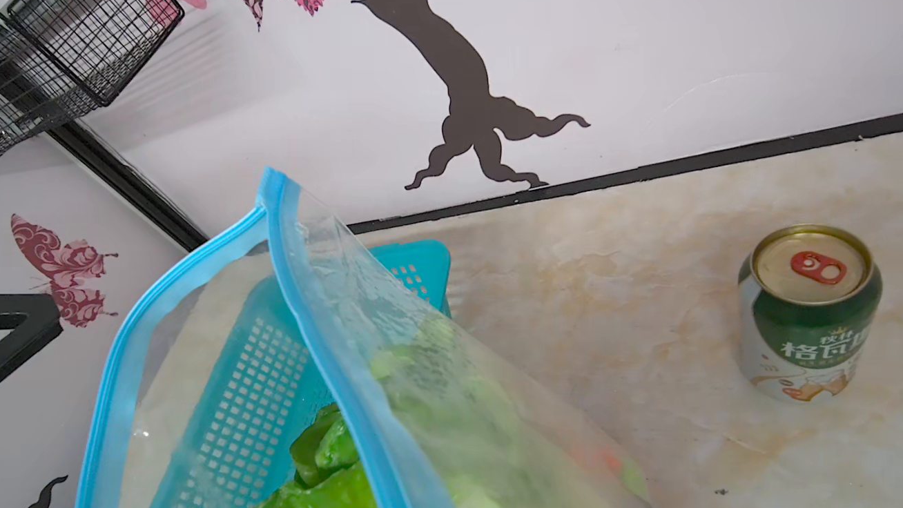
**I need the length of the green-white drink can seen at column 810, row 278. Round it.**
approx. 11 centimeters

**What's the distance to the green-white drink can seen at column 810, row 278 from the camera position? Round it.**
approx. 26 centimeters

